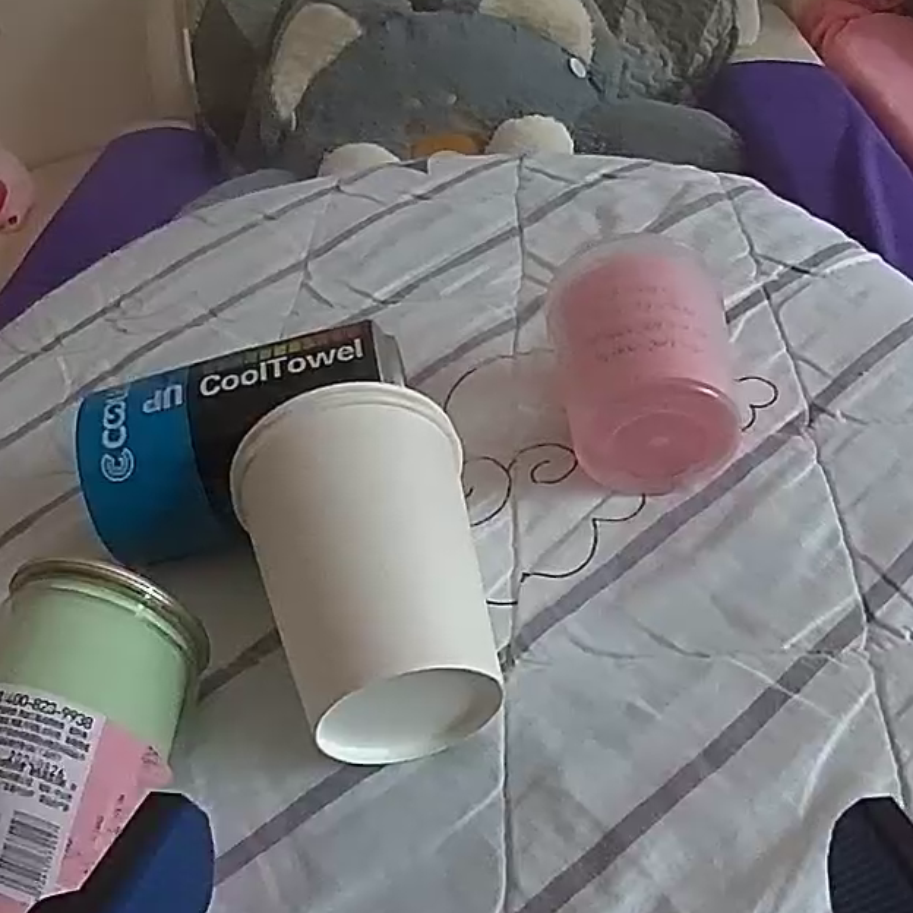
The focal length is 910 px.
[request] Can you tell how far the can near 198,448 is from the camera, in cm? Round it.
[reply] roughly 28 centimeters
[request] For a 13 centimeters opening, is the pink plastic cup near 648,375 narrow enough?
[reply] yep
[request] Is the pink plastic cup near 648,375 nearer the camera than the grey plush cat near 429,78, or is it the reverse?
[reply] the pink plastic cup
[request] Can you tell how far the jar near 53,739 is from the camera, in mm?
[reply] roughly 203 millimeters
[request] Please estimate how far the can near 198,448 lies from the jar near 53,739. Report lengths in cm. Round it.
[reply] roughly 11 centimeters
